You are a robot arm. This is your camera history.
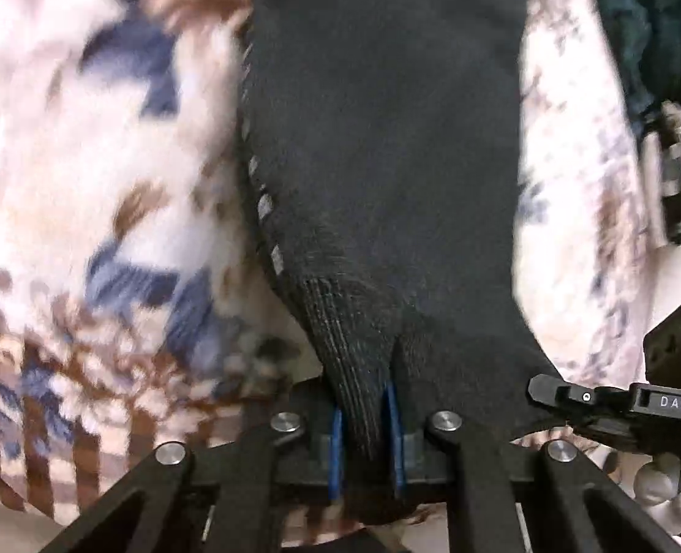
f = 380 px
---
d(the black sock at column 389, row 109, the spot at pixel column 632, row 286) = 62 centimeters
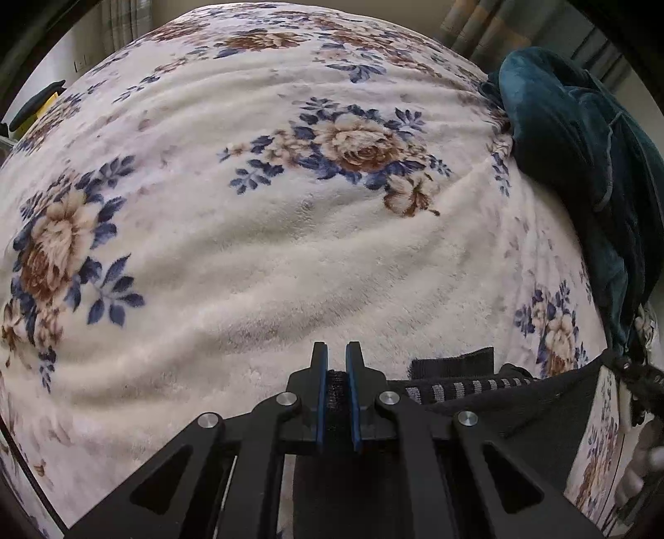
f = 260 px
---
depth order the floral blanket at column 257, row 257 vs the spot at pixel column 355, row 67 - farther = the spot at pixel column 355, row 67
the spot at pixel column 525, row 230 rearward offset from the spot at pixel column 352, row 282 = 9 centimeters
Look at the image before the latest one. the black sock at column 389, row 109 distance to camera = 20 centimeters
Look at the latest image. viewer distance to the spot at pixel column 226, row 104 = 21 centimeters
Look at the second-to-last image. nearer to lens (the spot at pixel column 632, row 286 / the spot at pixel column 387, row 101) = the spot at pixel column 387, row 101
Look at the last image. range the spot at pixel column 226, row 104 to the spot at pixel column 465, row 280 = 31 centimeters
